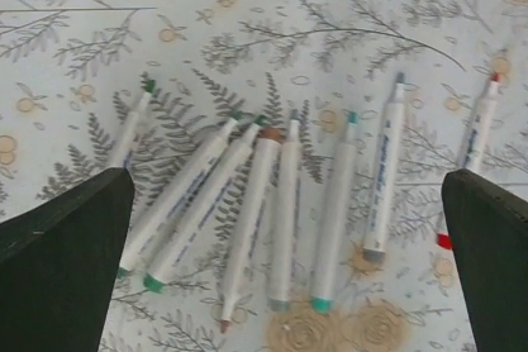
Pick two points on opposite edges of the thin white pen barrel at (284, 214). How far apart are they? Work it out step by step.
Actual size ~ 9.0 cm
Edge pixels: (279, 308), (288, 141)
Size in the image = sqrt((288 - 279)**2 + (308 - 141)**2) = 167 px
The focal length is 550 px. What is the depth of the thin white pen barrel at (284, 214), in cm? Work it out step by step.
Distance = focal length * actual size / size in the image = 550 * 9.0 / 167 = 29.6 cm
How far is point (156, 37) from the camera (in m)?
0.323
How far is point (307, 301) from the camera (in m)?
0.304
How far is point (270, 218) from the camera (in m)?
0.310
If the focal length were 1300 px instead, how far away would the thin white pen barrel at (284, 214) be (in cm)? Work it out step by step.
Distance = focal length * actual size / size in the image = 1300 * 9.0 / 167 = 70.1 cm
